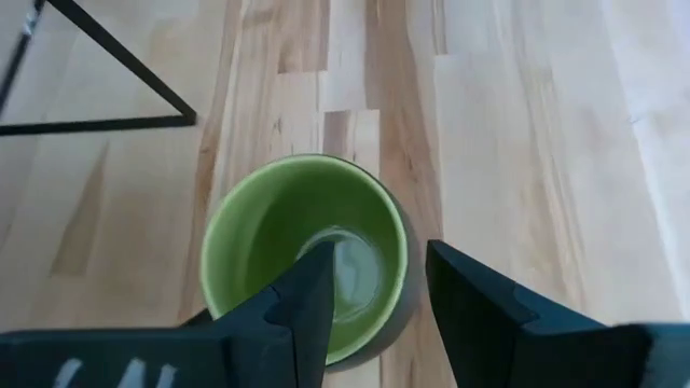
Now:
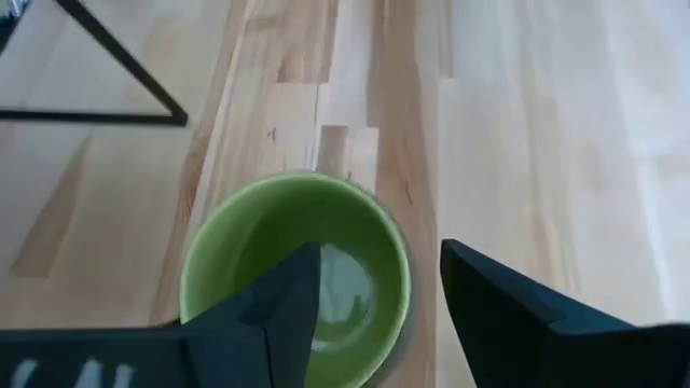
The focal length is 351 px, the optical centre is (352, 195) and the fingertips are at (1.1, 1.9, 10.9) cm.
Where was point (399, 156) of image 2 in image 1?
[400, 134]
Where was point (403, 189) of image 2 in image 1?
[407, 165]
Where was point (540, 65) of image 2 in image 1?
[534, 31]
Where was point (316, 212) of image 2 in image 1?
[324, 193]
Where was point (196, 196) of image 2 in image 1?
[212, 192]
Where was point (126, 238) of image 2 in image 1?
[150, 237]
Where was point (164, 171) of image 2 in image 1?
[179, 170]
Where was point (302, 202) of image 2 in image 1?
[307, 185]
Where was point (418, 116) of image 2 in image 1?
[416, 95]
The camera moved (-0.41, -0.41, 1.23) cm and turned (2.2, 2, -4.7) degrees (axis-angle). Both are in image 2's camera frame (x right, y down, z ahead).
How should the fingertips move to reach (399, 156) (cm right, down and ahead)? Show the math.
Same point in image 1: (400, 134)
Lens distortion: small
Without the rotation = (400, 134) rotated by (-2.2, -2, 4.7) degrees = (392, 152)
Parallax in x = 392 - 399 = -7 px, too small to triangulate
Depth ≈ 26.1 cm
Right of the camera = (x - centre x) · depth / focal length = (399 - 352) · 26.1 / 351 = 3.5 cm
Down from the camera = (y - centre y) · depth / focal length = (156 - 195) · 26.1 / 351 = -2.9 cm
Offset = (right, down, depth) - fingertips = (3.5, -2.9, 26.1) - (1.1, 1.9, 10.9) = (2.4, -4.8, 15.2) cm
If I closed now, would that point be between the fingertips? no
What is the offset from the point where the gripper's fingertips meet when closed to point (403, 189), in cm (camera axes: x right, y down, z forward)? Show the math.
Same point in image 1: (407, 165)
Lens distortion: small
Without the rotation = (407, 165) rotated by (-2.2, -2, 4.7) degrees = (396, 183)
Parallax in x = 396 - 403 = -7 px, too small to triangulate
Depth ≈ 25.1 cm
Right of the camera = (x - centre x) · depth / focal length = (403 - 352) · 25.1 / 351 = 3.6 cm
Down from the camera = (y - centre y) · depth / focal length = (189 - 195) · 25.1 / 351 = -0.4 cm
Offset = (right, down, depth) - fingertips = (3.6, -0.4, 25.1) - (1.1, 1.9, 10.9) = (2.5, -2.3, 14.2) cm
If I closed now, would that point be between the fingertips? no
